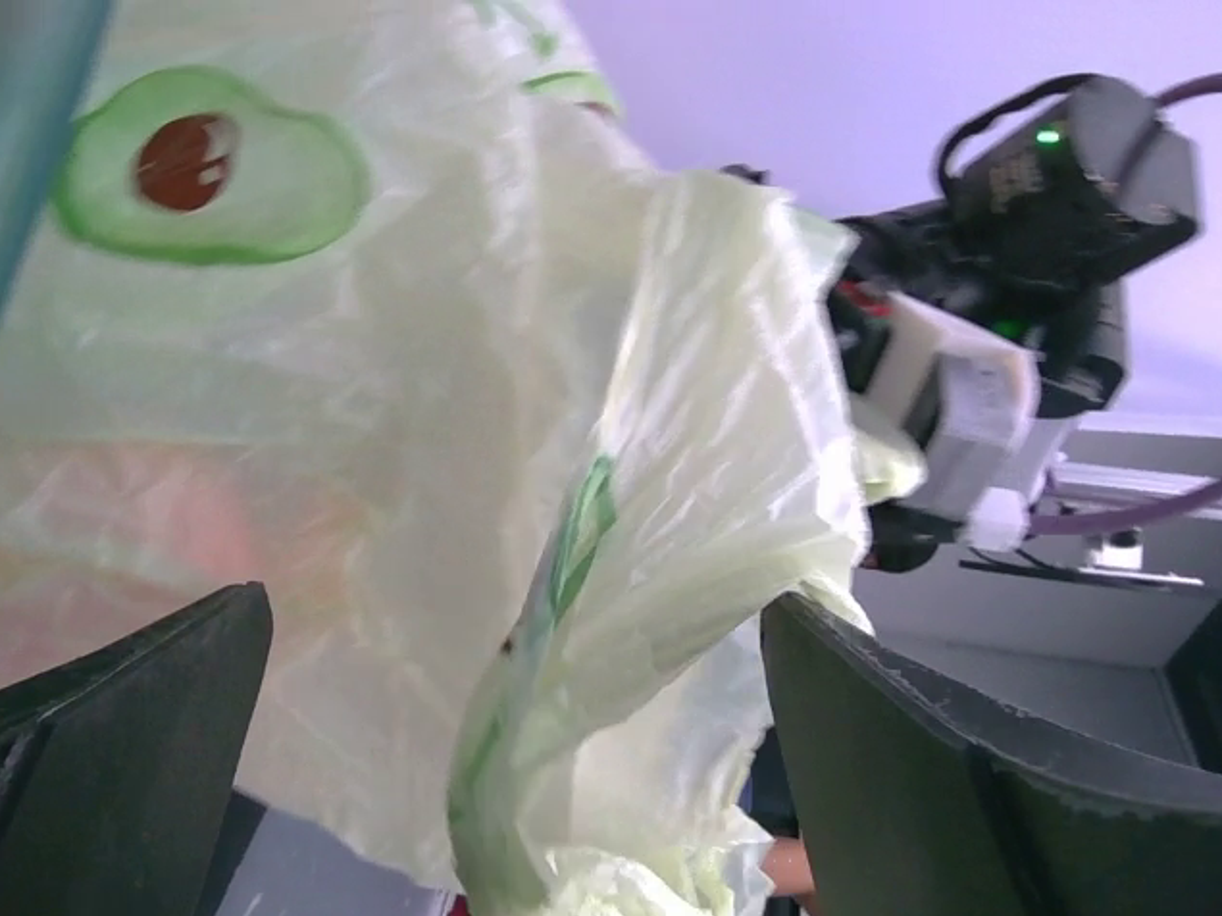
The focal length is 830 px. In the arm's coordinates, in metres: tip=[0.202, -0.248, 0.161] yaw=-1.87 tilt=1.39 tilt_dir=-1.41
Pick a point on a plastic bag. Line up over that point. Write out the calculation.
Plastic bag: at (364, 258)
Going straight down, the gripper lands at: (511, 604)
Error right in the picture ≈ 0.033 m (as if seen from straight overhead; perspective puts the point's pixel left of the landing spot)
Error up in the picture ≈ 0.054 m
Picture right, in the arm's axes = (cos(yaw), sin(yaw)) = (cos(-1.87), sin(-1.87)) = (-0.295, -0.956)
Picture up, in the arm's axes = (-sin(yaw), cos(yaw)) = (0.956, -0.295)
Move = error right · picture right + error up · picture up = 0.033 · (-0.295, -0.956) + 0.054 · (0.956, -0.295) = (0.042, -0.047) m
New position = tip + move = (0.202, -0.248) + (0.042, -0.047) = (0.244, -0.295) m
Distance to move = √(0.042² + (-0.047)²) = 0.063 m
Already lined up (within 0.02 m)? 0.063 ≥ 0.02, so no
